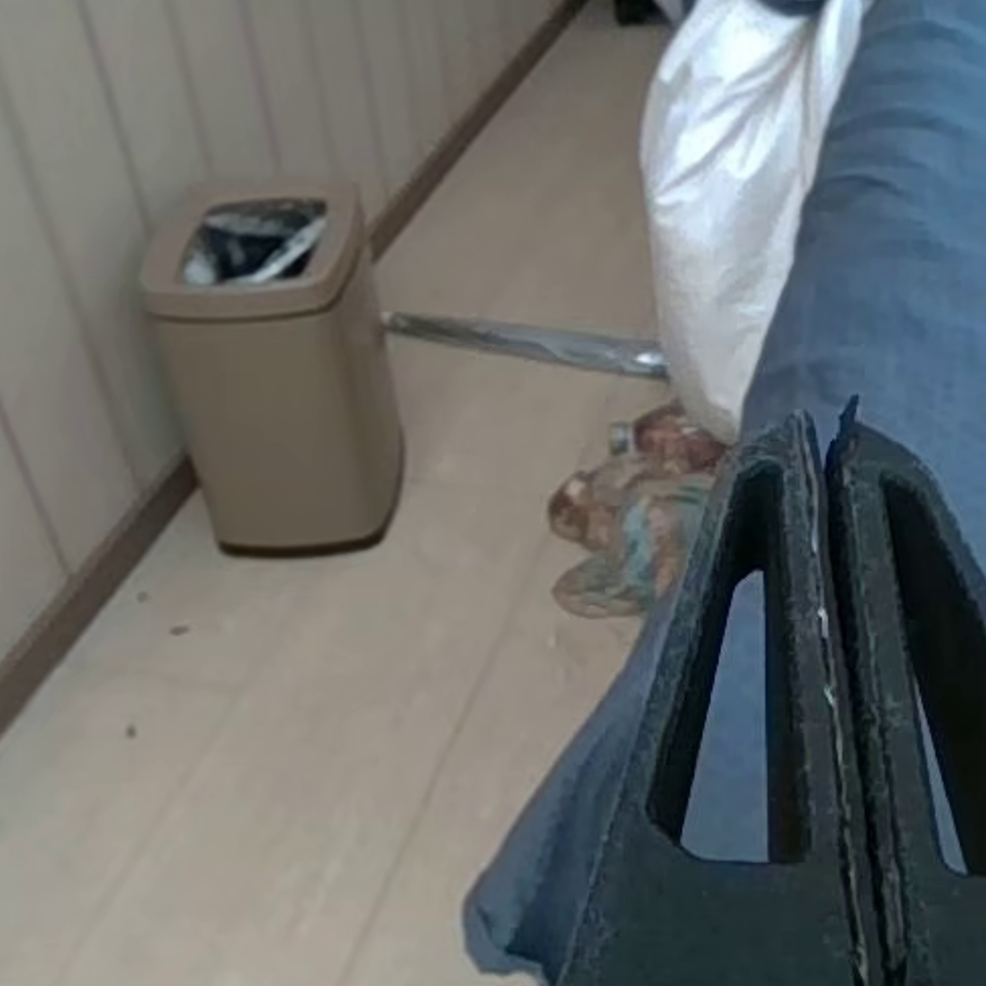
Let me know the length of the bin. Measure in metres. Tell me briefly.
0.299 m end to end.
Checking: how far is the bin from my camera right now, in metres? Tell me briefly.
The depth is 0.965 m.
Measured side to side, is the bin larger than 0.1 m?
yep
